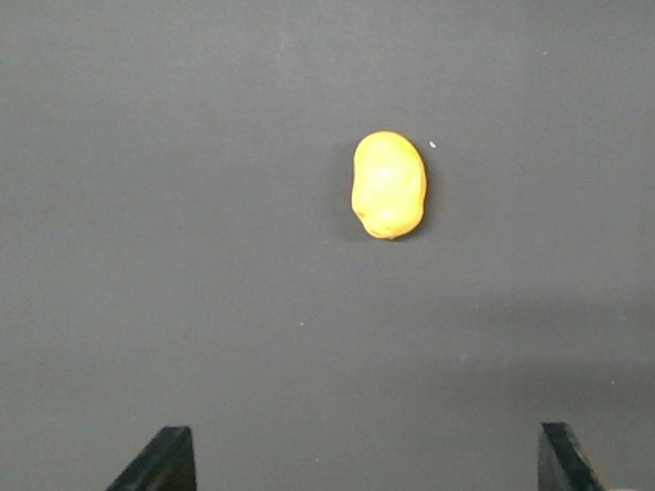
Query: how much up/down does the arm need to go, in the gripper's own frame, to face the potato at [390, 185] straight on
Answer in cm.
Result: up by 7.8
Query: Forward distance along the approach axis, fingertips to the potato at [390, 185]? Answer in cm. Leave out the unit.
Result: 34.8
